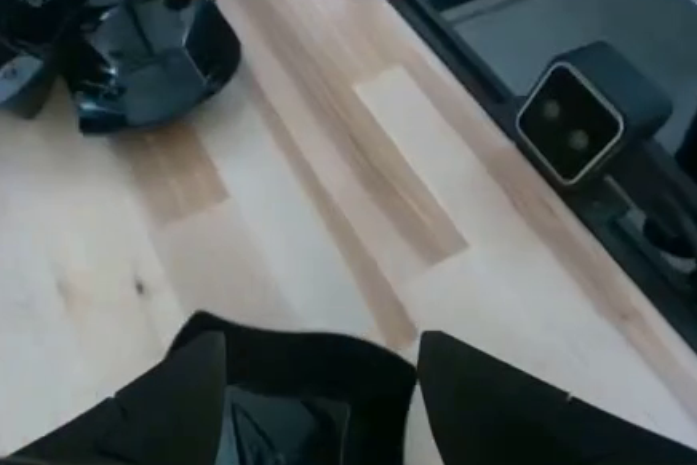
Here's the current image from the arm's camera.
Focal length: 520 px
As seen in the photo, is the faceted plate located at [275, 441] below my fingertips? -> Yes.
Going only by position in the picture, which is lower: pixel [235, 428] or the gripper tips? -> Pixel [235, 428] is lower in the picture.
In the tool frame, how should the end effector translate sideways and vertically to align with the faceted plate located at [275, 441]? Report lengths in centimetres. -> It's 1.1 centimetres to the left and 7.7 centimetres down in the gripper's frame.
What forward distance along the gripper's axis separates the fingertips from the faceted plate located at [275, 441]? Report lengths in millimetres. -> Estimated 71 millimetres.
